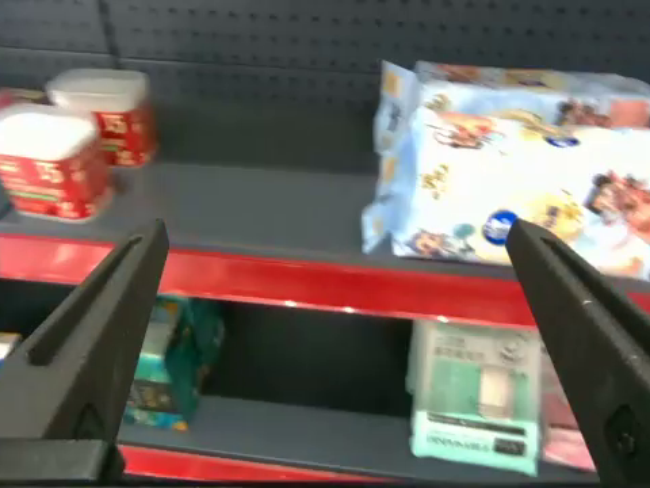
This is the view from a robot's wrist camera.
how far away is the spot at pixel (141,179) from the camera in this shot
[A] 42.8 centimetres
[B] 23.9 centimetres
A
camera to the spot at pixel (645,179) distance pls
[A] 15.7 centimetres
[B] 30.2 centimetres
B
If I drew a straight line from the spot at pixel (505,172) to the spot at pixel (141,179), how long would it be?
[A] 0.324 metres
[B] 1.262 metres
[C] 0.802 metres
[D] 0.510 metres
A
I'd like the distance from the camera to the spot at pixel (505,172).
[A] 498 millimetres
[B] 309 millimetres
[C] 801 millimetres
B
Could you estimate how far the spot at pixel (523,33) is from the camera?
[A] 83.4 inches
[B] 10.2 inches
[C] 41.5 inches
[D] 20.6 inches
D
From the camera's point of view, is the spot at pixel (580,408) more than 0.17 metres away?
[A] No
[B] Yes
A
